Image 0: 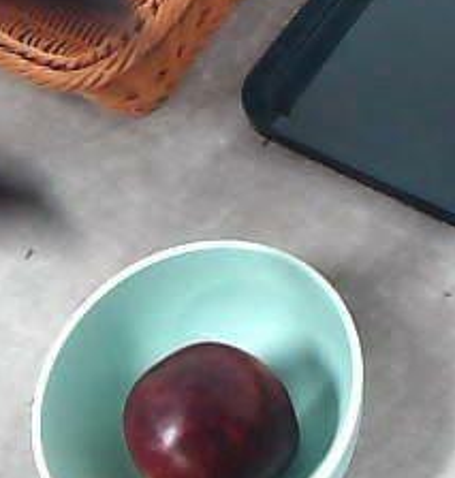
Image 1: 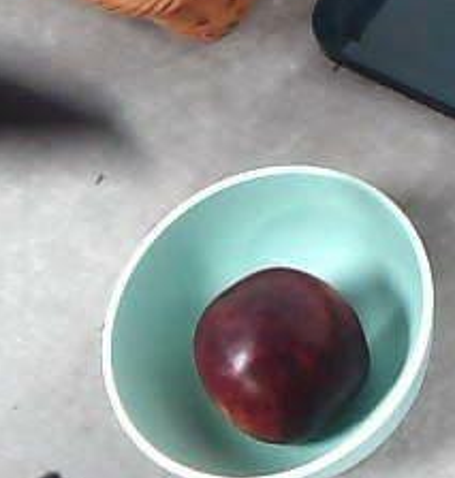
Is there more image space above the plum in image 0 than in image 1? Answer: yes
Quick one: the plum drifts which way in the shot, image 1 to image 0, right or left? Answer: left
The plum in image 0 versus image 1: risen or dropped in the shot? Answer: dropped
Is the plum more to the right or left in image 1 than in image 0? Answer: right
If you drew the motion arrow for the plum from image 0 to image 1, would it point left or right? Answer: right
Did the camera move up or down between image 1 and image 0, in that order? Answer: up
